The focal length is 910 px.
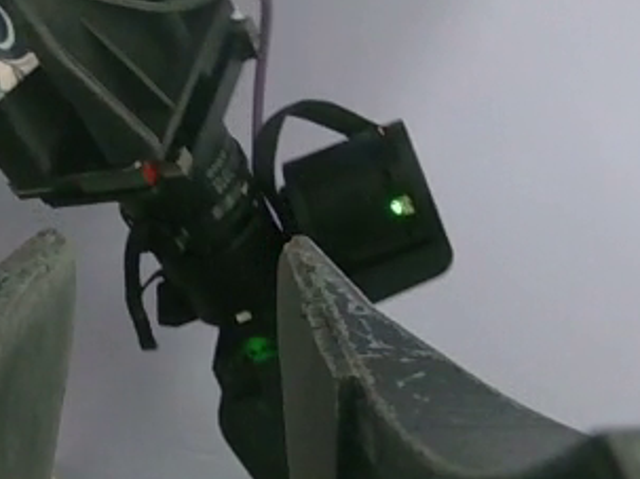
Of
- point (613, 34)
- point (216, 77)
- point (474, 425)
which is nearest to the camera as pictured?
point (474, 425)

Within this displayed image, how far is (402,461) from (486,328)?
797 mm

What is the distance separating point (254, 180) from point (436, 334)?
48.8 cm

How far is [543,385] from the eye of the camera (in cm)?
84.2

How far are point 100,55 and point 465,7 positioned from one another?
1.951 ft

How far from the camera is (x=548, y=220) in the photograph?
835 mm

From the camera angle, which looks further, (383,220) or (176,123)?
(383,220)

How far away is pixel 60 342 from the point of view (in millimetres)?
127

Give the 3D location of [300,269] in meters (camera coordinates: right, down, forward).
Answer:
(-0.003, 0.004, 0.129)

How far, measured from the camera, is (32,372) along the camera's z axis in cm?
10.9

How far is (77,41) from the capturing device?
292 mm

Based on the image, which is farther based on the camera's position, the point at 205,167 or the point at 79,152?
the point at 205,167

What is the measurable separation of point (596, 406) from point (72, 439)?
1.660ft

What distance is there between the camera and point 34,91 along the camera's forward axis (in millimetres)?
305

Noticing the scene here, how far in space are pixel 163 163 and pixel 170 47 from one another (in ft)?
0.16

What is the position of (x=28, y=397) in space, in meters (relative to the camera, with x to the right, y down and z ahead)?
(-0.035, 0.019, 0.107)

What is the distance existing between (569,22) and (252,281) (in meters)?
0.53

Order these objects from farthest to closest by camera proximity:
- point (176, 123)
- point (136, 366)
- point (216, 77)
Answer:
1. point (136, 366)
2. point (216, 77)
3. point (176, 123)

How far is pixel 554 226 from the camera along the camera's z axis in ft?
2.74

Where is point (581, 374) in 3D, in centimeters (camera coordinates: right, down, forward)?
(22.3, 11.4, 83.6)

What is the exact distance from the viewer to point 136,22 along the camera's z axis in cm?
32.4

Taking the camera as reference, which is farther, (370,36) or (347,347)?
(370,36)

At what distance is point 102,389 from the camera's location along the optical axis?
0.93 metres
